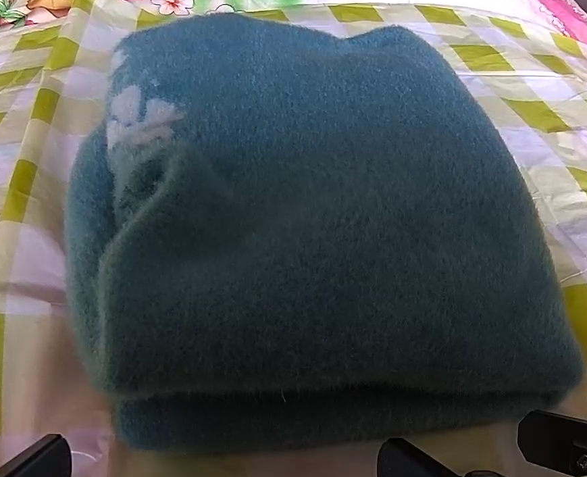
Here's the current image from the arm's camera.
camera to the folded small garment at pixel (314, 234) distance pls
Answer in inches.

6.1in

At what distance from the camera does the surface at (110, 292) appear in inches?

5.0in

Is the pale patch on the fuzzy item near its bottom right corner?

No, it's near the upper left.

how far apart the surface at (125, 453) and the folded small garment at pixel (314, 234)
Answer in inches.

4.3in

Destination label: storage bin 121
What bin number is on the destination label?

Bin 121

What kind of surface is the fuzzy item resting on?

It is resting on a shiny cover with yellow-green and white checks.

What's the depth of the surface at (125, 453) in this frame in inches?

6.8in

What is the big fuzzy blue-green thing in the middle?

A folded piece of fabric

